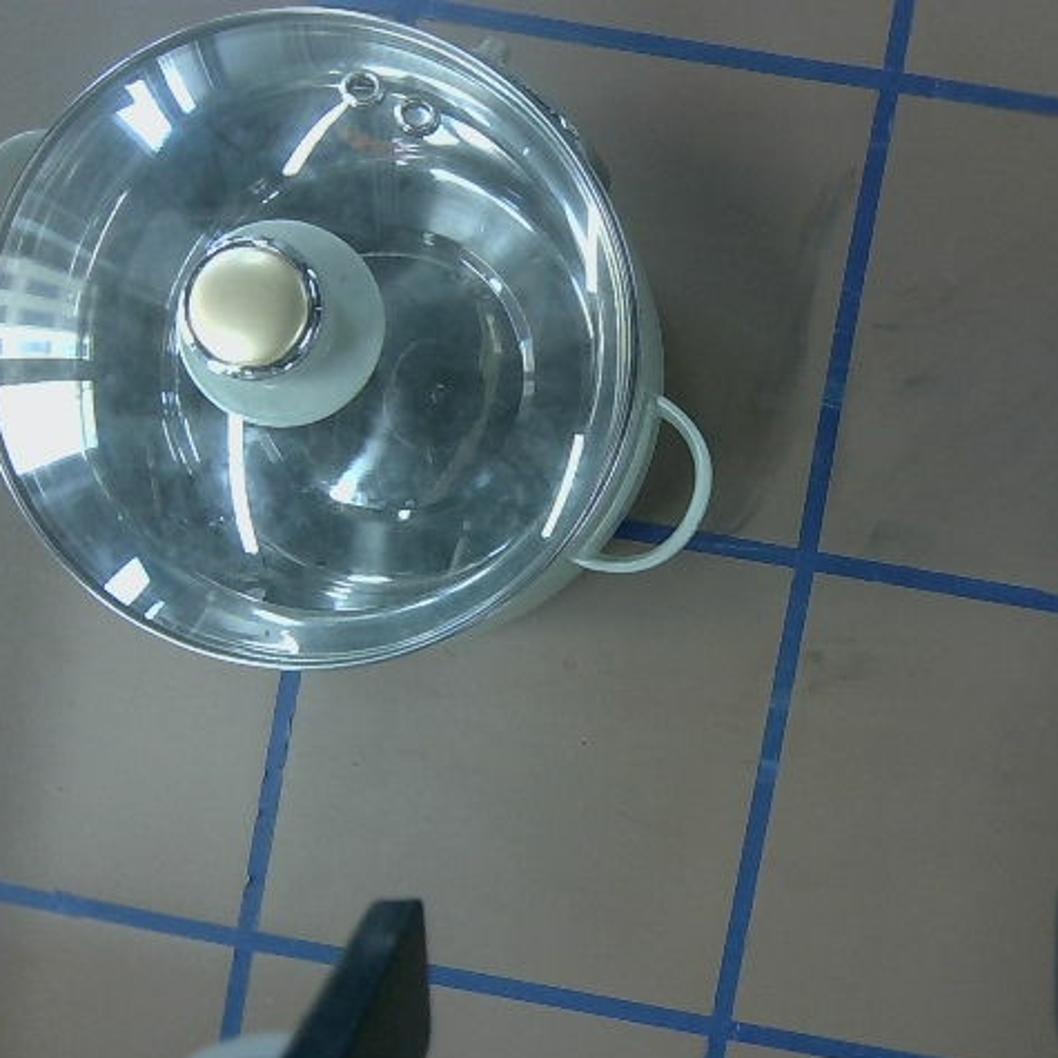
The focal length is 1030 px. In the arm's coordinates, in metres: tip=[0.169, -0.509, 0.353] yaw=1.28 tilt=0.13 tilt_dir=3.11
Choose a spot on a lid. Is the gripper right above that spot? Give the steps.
Lid: at (451, 468)
Spot straight below the gripper: (708, 675)
Error right in the image ~ -0.111 m
Error up in the image ~ 0.099 m
Image right, in the arm's axes = (cos(yaw), sin(yaw)) = (cos(1.28), sin(1.28)) = (0.287, 0.958)
Image up, in the arm's axes = (-sin(yaw), cos(yaw)) = (-0.958, 0.287)
Move = error right * image right + error up * image up = -0.111 * (0.287, 0.958) + 0.099 * (-0.958, 0.287) = (-0.127, -0.078) m
New position = tip + move = (0.169, -0.509) + (-0.127, -0.078) = (0.042, -0.587) m
Distance to move = sqrt((-0.127)**2 + (-0.078)**2) = 0.149 m
Lined up (within 0.02 m)? 0.149 >= 0.02, so no
